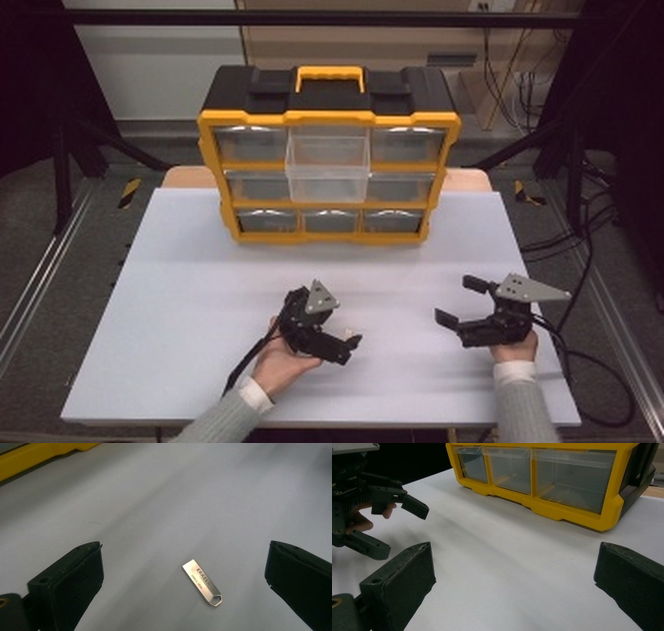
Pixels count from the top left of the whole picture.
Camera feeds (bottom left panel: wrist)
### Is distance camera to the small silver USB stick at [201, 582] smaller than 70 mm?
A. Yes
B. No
B.

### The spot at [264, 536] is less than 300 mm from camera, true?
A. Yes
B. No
A.

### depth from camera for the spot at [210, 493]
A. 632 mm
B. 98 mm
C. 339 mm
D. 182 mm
D.

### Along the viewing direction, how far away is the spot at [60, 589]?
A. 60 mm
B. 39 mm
A.

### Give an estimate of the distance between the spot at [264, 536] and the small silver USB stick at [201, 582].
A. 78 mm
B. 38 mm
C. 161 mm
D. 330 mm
A.

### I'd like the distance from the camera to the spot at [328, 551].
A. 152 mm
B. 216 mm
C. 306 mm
A.

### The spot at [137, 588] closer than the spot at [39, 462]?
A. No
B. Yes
B.

